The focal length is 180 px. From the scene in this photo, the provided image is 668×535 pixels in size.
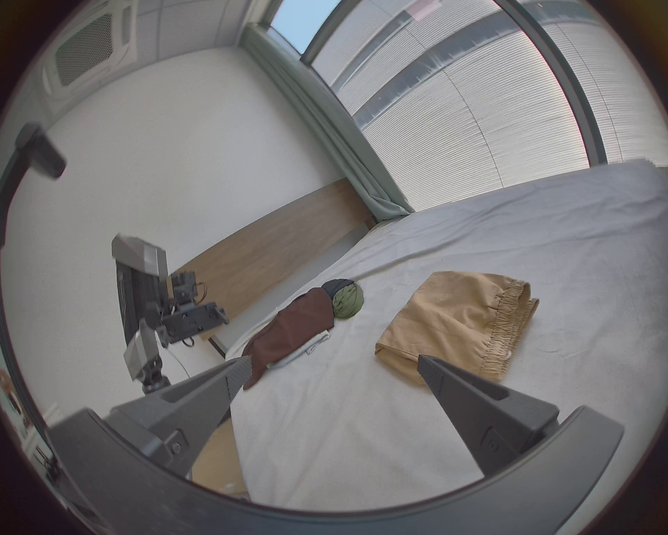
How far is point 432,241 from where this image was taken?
25.31 inches

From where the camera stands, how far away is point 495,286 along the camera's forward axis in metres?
0.232

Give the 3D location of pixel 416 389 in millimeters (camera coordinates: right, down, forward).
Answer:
(133, 192, 238)

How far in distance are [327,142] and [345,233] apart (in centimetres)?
72.4

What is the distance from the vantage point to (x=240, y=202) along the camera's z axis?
99.4 cm

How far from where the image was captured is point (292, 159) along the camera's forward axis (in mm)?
1209

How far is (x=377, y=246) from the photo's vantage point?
3.175ft

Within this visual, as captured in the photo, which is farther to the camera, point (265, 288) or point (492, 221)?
point (265, 288)

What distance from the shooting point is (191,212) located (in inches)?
32.98

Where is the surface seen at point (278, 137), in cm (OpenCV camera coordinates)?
(-42.0, -100.2, 116.9)

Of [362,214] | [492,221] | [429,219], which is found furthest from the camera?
[362,214]

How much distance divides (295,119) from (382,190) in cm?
97.7

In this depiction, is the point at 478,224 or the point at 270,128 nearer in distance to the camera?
the point at 478,224

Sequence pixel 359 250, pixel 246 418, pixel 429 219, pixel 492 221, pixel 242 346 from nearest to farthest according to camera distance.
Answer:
pixel 246 418
pixel 492 221
pixel 242 346
pixel 429 219
pixel 359 250

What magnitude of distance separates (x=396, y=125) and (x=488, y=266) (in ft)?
3.672

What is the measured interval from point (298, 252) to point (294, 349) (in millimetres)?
710

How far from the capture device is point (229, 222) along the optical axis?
0.948 m

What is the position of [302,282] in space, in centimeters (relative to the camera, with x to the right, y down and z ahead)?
(-19.6, 9.0, 113.1)

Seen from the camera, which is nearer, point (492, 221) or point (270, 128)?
point (492, 221)

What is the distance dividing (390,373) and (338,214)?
3.863 ft

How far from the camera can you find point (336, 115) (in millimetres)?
1066

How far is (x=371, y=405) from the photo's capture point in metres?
0.256

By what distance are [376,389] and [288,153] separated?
1.472 meters
